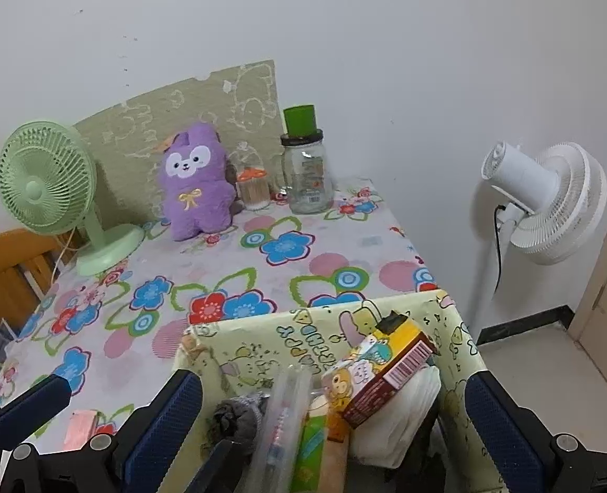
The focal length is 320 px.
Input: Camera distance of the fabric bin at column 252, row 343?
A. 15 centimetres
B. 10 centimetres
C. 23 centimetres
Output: C
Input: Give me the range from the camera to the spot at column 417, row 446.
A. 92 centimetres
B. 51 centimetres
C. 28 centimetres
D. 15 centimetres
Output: D
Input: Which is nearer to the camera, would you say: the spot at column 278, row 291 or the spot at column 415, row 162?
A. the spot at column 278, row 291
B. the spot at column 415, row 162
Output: A
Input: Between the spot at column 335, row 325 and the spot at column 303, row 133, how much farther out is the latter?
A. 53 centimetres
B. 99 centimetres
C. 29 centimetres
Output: C
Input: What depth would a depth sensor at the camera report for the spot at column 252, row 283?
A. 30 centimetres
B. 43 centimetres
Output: B
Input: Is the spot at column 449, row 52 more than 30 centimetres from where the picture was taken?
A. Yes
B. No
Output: A
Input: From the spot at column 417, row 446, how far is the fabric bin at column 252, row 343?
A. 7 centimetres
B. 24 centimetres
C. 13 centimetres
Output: C
